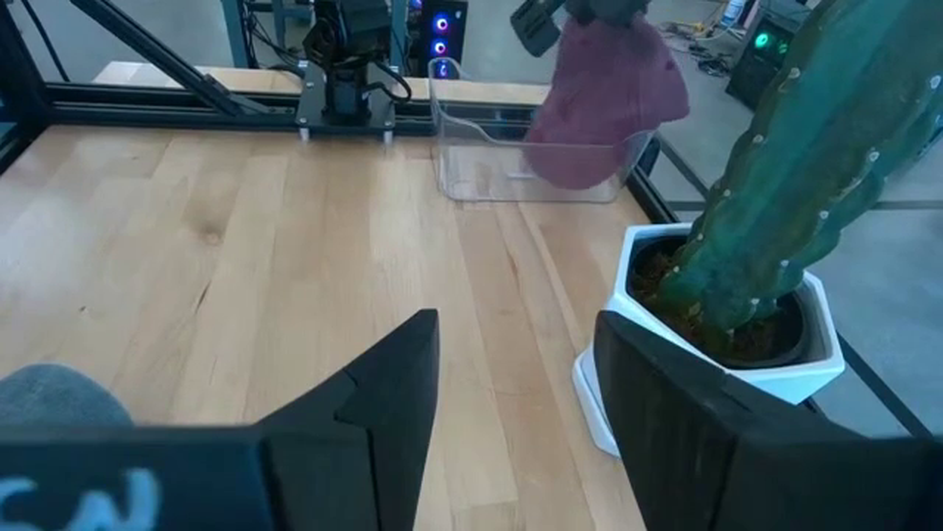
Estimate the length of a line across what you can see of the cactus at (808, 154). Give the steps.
Actual span: about 6.5 cm
Edge pixels: (751, 123), (880, 194)
Span in the image = sqrt((880 - 751)^2 + (194 - 123)^2) = 147 px
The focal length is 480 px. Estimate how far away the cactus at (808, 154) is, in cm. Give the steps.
Distance = focal length * actual span / span in the image = 480 * 6.5 / 147 = 21.2 cm
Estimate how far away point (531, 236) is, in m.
0.531
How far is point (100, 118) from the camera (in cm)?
57.8
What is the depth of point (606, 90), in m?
0.497
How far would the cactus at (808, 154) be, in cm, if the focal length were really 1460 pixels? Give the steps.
Distance = focal length * actual span / span in the image = 1460 * 6.5 / 147 = 64.6 cm
